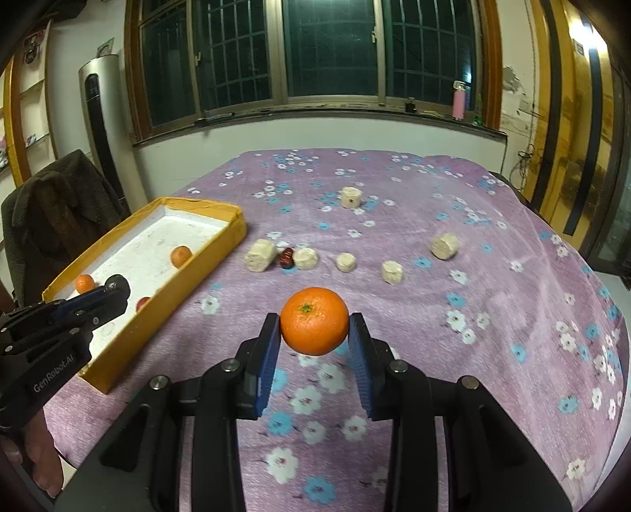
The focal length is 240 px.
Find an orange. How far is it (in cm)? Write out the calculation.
Location: (314, 317)
Edges: (280, 321), (348, 321)
Span in the image = 348 - 280 = 68 px
True span ≈ 3.1 cm
Distance from the camera = focal length × true span / span in the image = 240 × 3.1 / 68 = 10.9 cm
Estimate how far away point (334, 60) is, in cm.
106.3
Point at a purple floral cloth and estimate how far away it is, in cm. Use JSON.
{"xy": [516, 313], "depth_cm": 18.8}
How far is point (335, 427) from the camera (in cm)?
14.4
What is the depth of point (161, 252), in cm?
32.3
